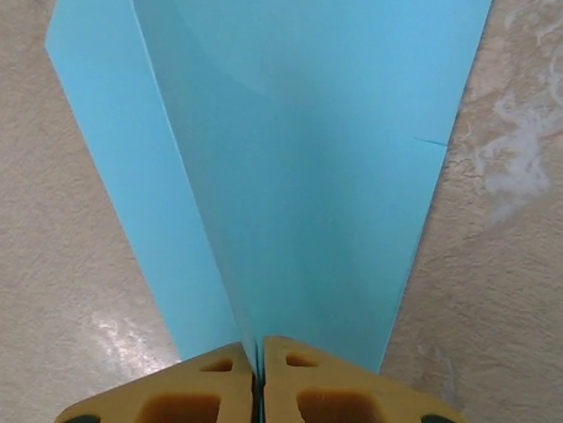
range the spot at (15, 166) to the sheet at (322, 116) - 78 millimetres.
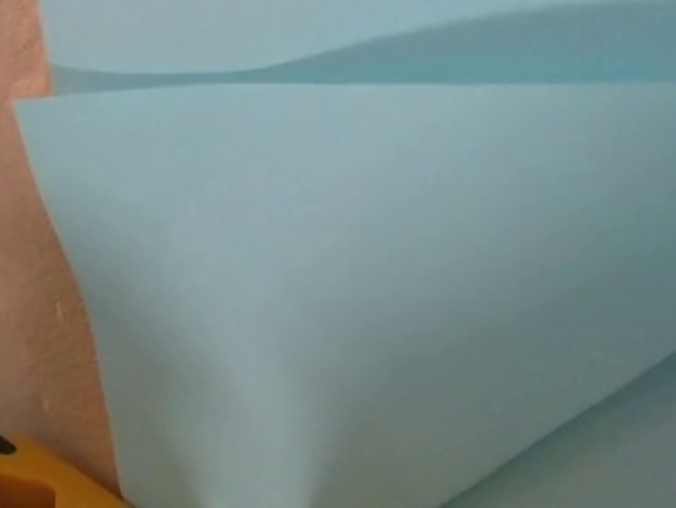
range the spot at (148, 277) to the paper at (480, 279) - 45 millimetres.
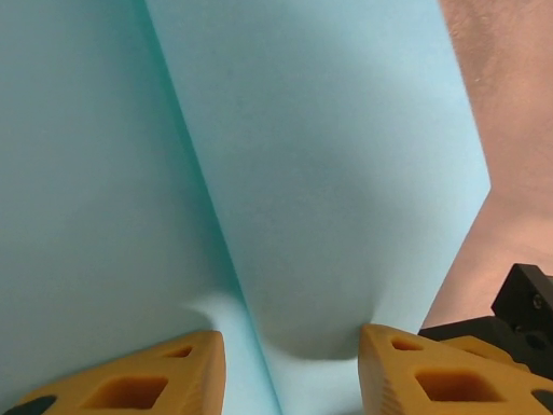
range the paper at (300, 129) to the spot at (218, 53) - 20 millimetres.
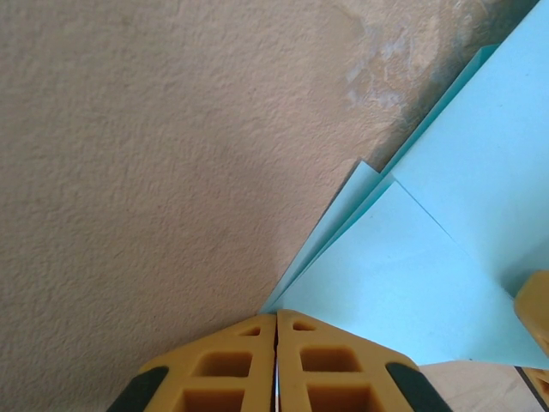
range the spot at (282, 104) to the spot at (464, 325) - 116 millimetres.
